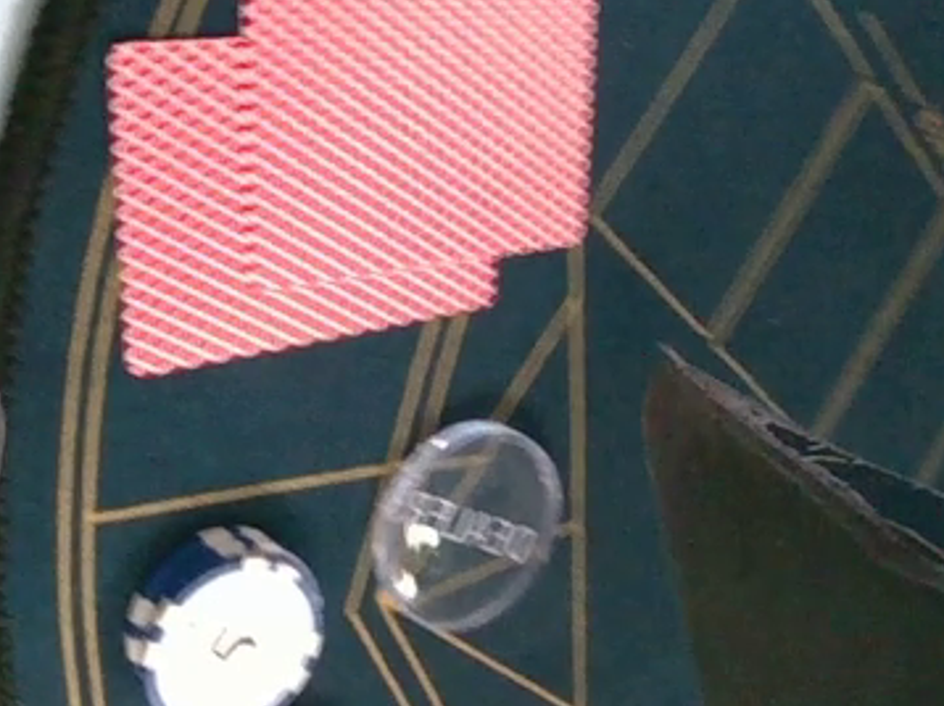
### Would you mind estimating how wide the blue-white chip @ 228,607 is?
0.040 meters

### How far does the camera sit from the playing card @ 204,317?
0.222 meters

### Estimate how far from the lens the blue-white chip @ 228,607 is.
0.228 meters

